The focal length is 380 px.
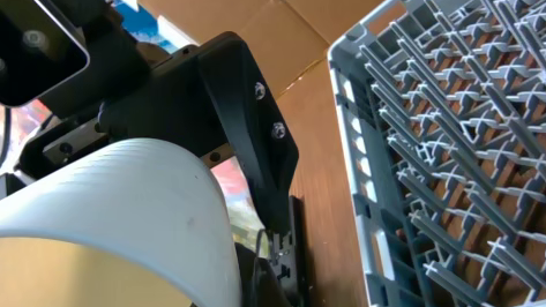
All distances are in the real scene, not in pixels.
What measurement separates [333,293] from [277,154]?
1.262ft

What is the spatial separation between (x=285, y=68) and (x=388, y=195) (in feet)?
1.583

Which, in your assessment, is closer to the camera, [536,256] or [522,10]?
[536,256]

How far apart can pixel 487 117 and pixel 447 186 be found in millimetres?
92

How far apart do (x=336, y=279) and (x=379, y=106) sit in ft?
0.905

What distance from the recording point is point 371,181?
0.461m

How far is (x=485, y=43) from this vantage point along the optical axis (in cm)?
52.9

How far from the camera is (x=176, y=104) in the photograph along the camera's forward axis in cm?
16.2

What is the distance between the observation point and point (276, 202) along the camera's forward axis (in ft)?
0.392

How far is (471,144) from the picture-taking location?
17.31 inches

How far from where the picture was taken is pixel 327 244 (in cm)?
55.0

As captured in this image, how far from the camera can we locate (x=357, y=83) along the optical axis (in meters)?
0.616

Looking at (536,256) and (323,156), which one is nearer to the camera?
(536,256)

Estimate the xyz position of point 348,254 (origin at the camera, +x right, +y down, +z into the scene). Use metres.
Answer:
(0.099, 0.135, 0.512)

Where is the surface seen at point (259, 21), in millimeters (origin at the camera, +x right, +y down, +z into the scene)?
(-31, -284, 804)

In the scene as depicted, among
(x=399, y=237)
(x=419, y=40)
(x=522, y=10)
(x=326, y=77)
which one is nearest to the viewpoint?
(x=399, y=237)

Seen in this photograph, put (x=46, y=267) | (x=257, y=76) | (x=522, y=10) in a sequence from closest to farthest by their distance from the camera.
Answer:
(x=46, y=267) < (x=257, y=76) < (x=522, y=10)

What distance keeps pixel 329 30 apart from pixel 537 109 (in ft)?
1.518

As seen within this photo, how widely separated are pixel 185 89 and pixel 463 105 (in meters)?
0.431

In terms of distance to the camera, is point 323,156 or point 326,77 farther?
point 326,77

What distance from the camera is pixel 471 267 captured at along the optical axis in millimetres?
394

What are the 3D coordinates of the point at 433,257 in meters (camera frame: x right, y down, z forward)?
(0.170, 0.112, 0.416)

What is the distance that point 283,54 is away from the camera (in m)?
0.848
